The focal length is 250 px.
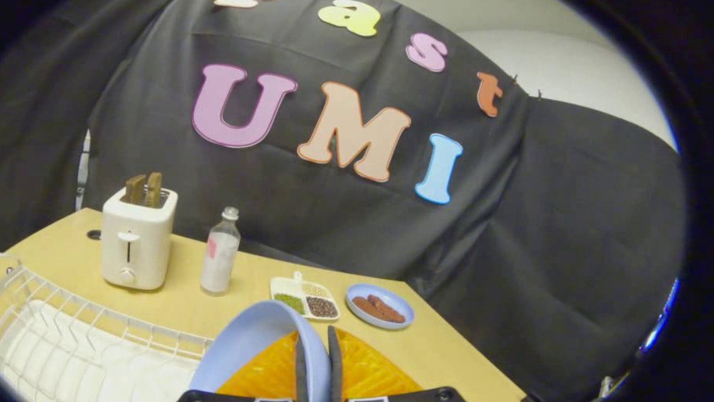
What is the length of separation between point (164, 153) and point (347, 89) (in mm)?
650

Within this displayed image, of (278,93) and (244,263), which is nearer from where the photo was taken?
(244,263)

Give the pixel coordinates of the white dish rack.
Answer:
(74, 351)

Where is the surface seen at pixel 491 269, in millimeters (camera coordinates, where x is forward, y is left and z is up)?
(1032, -641, -339)

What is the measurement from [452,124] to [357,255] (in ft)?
2.483

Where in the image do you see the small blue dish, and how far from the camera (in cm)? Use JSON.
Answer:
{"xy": [380, 306], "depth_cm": 61.4}

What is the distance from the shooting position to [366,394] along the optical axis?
0.213ft

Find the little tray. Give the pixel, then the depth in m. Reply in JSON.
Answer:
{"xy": [306, 298], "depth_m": 0.537}

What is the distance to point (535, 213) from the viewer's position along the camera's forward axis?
3.233 feet

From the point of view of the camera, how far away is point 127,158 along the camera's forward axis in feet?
1.836

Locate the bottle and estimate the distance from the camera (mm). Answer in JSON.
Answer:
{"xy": [220, 253], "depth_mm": 418}

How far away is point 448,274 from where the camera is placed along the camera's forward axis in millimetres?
1120

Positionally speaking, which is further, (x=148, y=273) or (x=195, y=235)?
(x=195, y=235)

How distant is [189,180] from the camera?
26.41 inches

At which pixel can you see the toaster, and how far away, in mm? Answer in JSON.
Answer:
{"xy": [138, 239], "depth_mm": 309}

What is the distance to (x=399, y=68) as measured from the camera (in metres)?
0.892

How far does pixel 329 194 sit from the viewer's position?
853 mm

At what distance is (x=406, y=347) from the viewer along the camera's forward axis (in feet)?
1.593

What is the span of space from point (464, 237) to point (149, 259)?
1.164m

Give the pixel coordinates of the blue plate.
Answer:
(252,344)

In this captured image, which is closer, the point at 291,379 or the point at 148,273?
the point at 291,379

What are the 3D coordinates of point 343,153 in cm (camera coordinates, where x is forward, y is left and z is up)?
(84.9, 4.1, 18.3)

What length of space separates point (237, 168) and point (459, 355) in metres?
0.889
